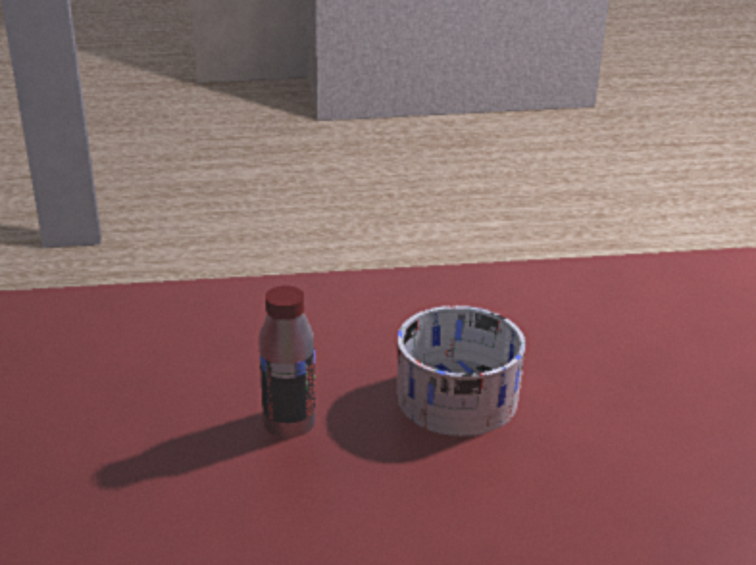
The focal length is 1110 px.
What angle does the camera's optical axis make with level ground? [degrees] 31 deg
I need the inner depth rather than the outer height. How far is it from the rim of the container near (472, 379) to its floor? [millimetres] 53 millimetres
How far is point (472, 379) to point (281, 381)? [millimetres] 149 millimetres
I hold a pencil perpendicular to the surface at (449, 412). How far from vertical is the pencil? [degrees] 88 deg
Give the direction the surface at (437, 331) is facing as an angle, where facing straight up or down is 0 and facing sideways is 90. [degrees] 89 deg
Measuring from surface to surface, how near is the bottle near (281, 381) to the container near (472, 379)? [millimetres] 71 millimetres
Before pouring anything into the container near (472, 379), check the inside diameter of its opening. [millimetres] 97 millimetres
